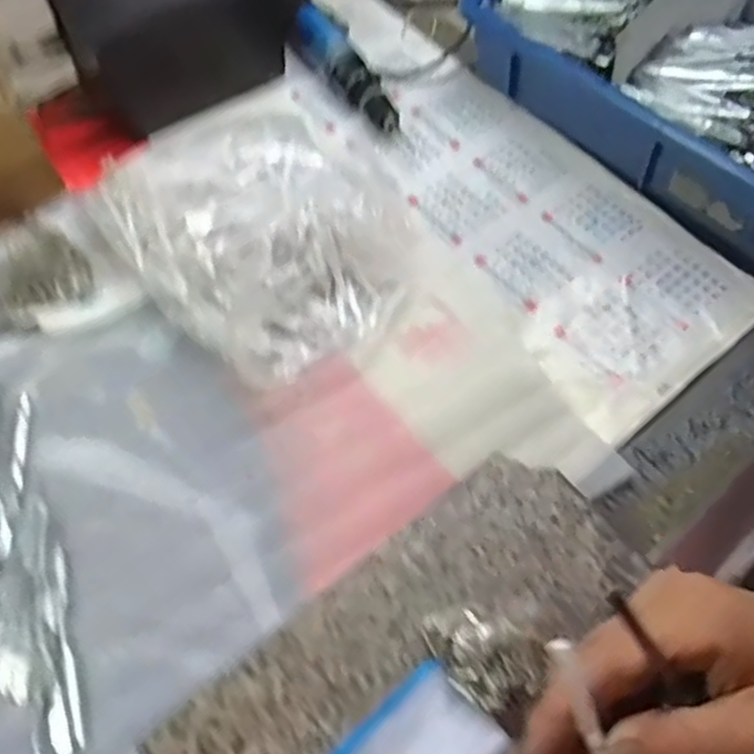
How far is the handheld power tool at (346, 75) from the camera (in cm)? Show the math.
Opposite edges: (295, 14), (400, 120)
Physical span across the view ≈ 13.2 cm
Apparent span = √((400 - 295)² + (120 - 14)²) = 149 px
Focal length ≈ 710 px
Distance = focal length · physical span / apparent span = 710 · 13.2 / 149 = 62.9 cm
